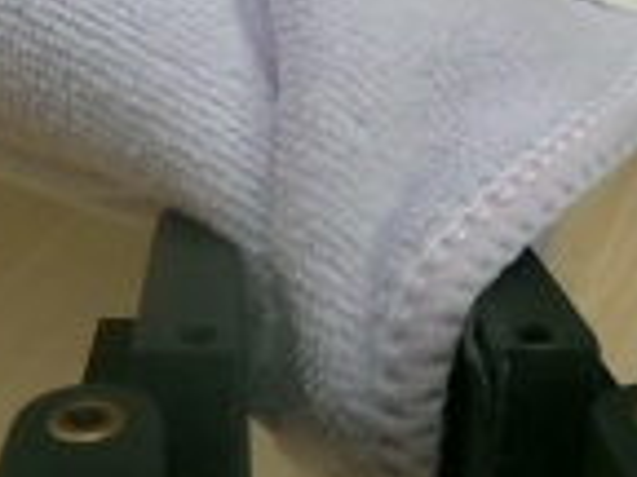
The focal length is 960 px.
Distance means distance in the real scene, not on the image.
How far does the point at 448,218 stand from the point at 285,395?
0.024m

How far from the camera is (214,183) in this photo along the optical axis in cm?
9.7

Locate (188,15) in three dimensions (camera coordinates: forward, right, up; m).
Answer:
(0.100, -0.014, 0.024)

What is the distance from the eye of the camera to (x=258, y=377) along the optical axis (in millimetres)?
97

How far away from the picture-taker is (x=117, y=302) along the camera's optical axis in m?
0.227

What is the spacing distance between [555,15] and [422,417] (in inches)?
2.56

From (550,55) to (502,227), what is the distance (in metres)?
0.033

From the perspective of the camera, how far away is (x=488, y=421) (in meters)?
0.080

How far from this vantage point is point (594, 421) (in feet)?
0.242

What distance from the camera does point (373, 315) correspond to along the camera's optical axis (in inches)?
3.51

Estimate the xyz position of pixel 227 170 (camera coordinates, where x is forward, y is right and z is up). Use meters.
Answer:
(0.097, -0.009, 0.007)

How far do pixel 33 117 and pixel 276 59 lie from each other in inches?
1.07

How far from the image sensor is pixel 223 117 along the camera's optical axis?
0.097 metres

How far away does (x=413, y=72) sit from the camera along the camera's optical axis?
0.102m

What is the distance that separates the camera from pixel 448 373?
0.290 ft

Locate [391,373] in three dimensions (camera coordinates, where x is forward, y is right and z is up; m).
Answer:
(0.088, 0.006, -0.012)
